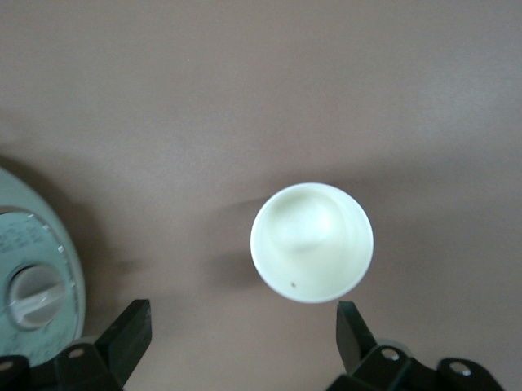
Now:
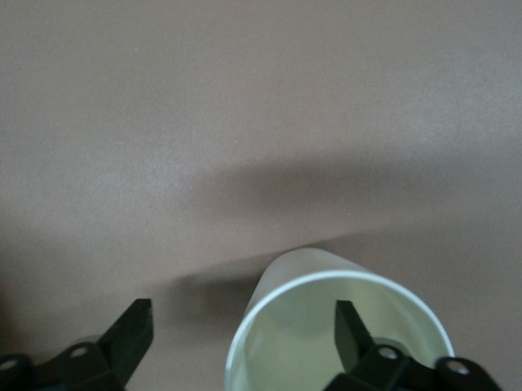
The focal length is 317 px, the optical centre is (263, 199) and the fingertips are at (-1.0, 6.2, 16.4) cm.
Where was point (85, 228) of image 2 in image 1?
[153, 177]
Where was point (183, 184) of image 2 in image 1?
[219, 150]
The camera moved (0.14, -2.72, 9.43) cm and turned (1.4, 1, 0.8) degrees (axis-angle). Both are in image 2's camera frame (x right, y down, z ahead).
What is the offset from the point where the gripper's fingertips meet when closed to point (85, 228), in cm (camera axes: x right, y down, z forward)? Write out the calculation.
In image 1: (153, 177)
Lens distortion: small
Without the rotation = (153, 177) rotated by (-1.4, -1, -0.8) degrees = (147, 186)
Disparity in x = 147 − 85 = 62 px
Pixels from centre = 147 − 263 = -116 px
Depth = (focal length × move right − pixels from centre × move ahead) ÷ disparity = (317 × 0.14 − (-116) × 9.43) ÷ 62 = (44.38 − (-1093.88)) ÷ 62 = 1138.26 ÷ 62 = 18.4 cm
Right of the camera = (x − centre x) × depth ÷ focal length = (85 − 263) × 18.4 ÷ 317 = -10.3 cm
Down from the camera = (y − centre y) × depth ÷ focal length = (228 − 199) × 18.4 ÷ 317 = 1.7 cm
Offset = (right, down, depth) − fingertips = (-10.3, 1.7, 18.4) − (-1.0, 6.2, 16.4) = (-9.3, -4.5, 2.0) cm
Would closing now pinch that exact spot? no
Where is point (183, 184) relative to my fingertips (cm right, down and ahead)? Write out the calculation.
In image 1: (219, 150)
Lens distortion: small
Without the rotation = (219, 150) rotated by (-1.4, -1, -0.8) degrees = (213, 158)
Disparity in x = 213 − 183 = 30 px
Pixels from centre = 213 − 263 = -50 px
Depth = (focal length × move right − pixels from centre × move ahead) ÷ disparity = (317 × 0.14 − (-50) × 9.43) ÷ 30 = (44.38 − (-471.5)) ÷ 30 = 515.88 ÷ 30 = 17.2 cm
Right of the camera = (x − centre x) × depth ÷ focal length = (183 − 263) × 17.2 ÷ 317 = -4.3 cm
Down from the camera = (y − centre y) × depth ÷ focal length = (184 − 199) × 17.2 ÷ 317 = -0.8 cm
Offset = (right, down, depth) − fingertips = (-4.3, -0.8, 17.2) − (-1.0, 6.2, 16.4) = (-3.3, -7.0, 0.8) cm
Would closing now pinch that exact spot? no
